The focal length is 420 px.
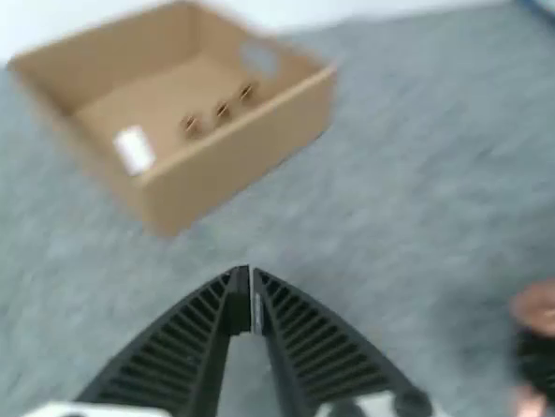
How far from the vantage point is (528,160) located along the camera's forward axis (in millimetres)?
379

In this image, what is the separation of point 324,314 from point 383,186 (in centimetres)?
26.0

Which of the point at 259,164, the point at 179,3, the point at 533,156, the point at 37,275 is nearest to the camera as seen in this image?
the point at 37,275

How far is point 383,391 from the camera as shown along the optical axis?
3.24 inches

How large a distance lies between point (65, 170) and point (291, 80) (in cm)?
20.9

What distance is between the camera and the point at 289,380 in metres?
0.090

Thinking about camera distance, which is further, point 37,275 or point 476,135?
point 476,135

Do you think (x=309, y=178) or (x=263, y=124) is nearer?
(x=263, y=124)

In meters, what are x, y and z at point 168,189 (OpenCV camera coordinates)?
(-0.070, -0.012, 0.273)

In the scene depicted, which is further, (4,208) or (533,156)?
(533,156)

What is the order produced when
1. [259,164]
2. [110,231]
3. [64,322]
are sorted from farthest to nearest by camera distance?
[259,164] > [110,231] > [64,322]

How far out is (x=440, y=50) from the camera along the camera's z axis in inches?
19.79

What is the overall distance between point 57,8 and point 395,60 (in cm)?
35.8

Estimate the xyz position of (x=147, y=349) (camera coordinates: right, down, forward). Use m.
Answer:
(-0.028, 0.031, 0.092)

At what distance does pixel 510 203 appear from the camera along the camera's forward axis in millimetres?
343

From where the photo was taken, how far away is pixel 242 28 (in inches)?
15.70

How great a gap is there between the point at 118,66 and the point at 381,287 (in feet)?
1.024

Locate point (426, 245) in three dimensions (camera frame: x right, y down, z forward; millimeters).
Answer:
(109, 27, 311)

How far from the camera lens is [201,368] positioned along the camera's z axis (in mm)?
86

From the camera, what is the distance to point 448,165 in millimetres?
370

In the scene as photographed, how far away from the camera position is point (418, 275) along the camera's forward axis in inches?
11.61

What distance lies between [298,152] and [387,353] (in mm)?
185

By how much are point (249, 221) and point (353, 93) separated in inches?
7.89
